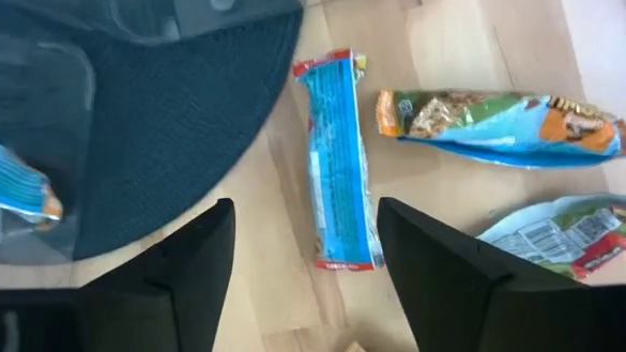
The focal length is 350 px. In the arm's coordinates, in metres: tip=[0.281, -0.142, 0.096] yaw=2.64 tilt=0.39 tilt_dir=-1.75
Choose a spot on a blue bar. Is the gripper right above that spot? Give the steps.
Blue bar: pixel (339, 176)
Spot straight below the gripper: (319, 192)
Error right in the image ≈ 0.011 m
Error up in the image ≈ 0.009 m
Image right, in the arm's axes = (cos(yaw), sin(yaw)) = (cos(2.64), sin(2.64)) = (-0.877, 0.481)
Image up, in the arm's axes = (-sin(yaw), cos(yaw)) = (-0.481, -0.877)
Move = error right × image right + error up × image up = 0.011 × (-0.877, 0.481) + 0.009 × (-0.481, -0.877) = (-0.014, -0.003) m
New position = tip + move = (0.281, -0.142) + (-0.014, -0.003) = (0.267, -0.145) m
Length of the move = √((-0.014)² + (-0.003)²) = 0.014 m
Lined up (within 0.02 m)? 0.014 < 0.02, so yes
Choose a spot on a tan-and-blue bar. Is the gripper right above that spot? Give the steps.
Tan-and-blue bar: pixel (498, 127)
Spot straight below the gripper: (319, 192)
Error right in the image ≈ 0.094 m
Error up in the image ≈ 0.035 m
Image right, in the arm's axes = (cos(yaw), sin(yaw)) = (cos(2.64), sin(2.64)) = (-0.877, 0.481)
Image up, in the arm's axes = (-sin(yaw), cos(yaw)) = (-0.481, -0.877)
Move = error right × image right + error up × image up = 0.094 × (-0.877, 0.481) + 0.035 × (-0.481, -0.877) = (-0.099, 0.015) m
New position = tip + move = (0.281, -0.142) + (-0.099, 0.015) = (0.182, -0.127) m
Length of the move = √((-0.099)² + 0.015²) = 0.100 m
Lined up (within 0.02 m)? 0.100 ≥ 0.02, so no
